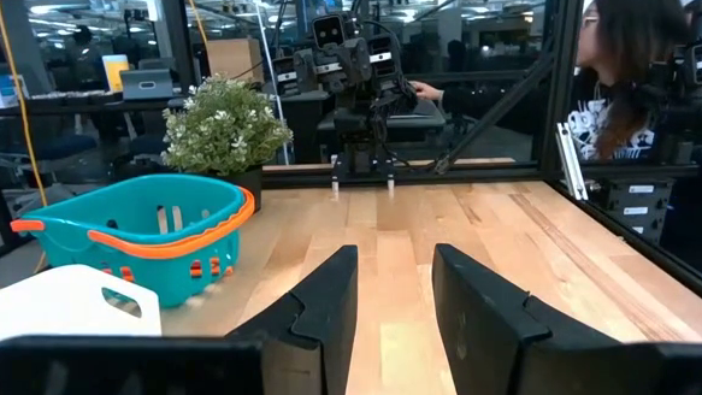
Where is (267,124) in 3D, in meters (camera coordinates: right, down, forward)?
(-0.126, -0.111, 0.597)

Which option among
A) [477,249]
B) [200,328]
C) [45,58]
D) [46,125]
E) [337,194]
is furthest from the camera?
[46,125]

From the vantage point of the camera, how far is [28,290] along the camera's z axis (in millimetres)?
326

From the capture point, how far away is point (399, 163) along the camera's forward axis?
80.9 cm

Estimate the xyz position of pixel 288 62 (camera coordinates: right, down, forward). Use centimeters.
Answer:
(-9.3, -20.2, 58.4)

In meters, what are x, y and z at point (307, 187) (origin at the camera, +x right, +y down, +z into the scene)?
(-0.086, -0.020, 0.779)

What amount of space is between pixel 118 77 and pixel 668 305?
2385 mm

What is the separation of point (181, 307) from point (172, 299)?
1.5 centimetres

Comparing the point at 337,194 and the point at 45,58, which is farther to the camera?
the point at 45,58

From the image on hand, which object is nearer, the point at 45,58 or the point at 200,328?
the point at 200,328

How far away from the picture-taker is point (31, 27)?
2.63 meters

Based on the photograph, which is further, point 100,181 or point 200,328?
point 100,181

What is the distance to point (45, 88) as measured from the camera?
2289 mm

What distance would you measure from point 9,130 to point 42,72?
1.16 metres

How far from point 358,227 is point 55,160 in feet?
12.39

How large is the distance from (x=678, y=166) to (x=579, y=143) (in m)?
0.18

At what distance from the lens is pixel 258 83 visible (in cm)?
121.6

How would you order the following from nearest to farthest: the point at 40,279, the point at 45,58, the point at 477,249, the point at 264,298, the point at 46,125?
the point at 40,279 → the point at 264,298 → the point at 477,249 → the point at 45,58 → the point at 46,125

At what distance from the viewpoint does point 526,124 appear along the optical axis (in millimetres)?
769

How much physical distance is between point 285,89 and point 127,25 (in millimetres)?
2768

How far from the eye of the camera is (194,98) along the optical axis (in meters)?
0.58

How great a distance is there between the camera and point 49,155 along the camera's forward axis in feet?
10.86

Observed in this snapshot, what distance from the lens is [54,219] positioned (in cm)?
40.5
